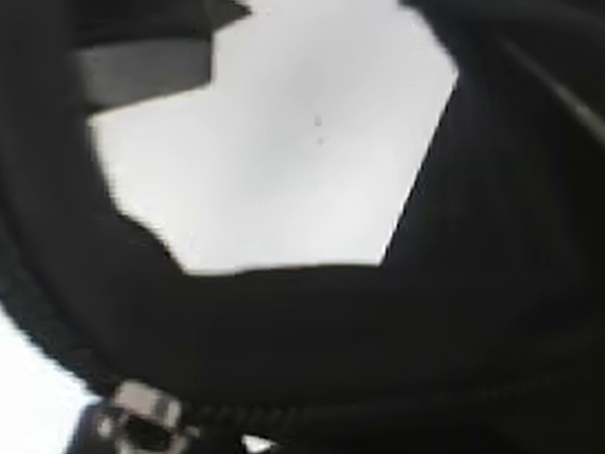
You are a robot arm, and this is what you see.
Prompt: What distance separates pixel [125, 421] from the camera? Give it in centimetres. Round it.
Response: 10 cm

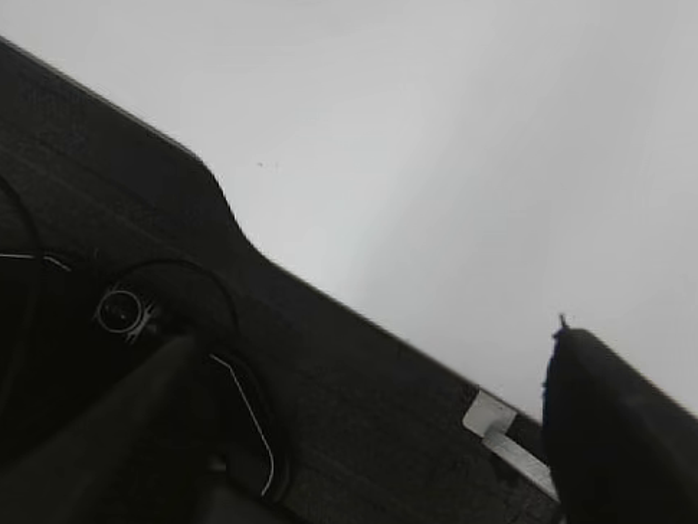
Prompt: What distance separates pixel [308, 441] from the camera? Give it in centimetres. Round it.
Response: 98 cm

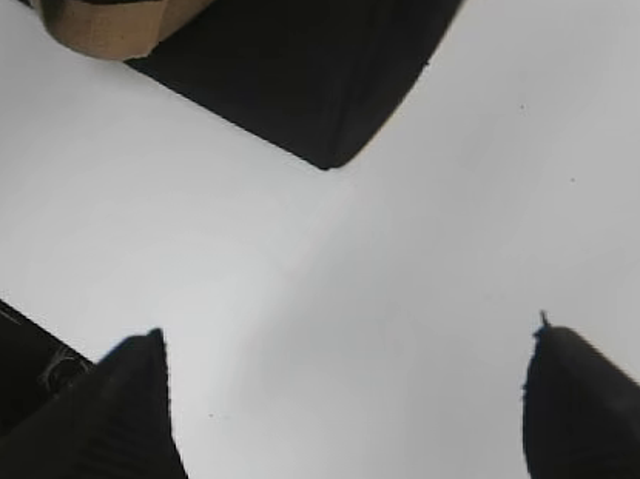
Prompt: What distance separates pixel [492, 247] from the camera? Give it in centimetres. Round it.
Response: 38 cm

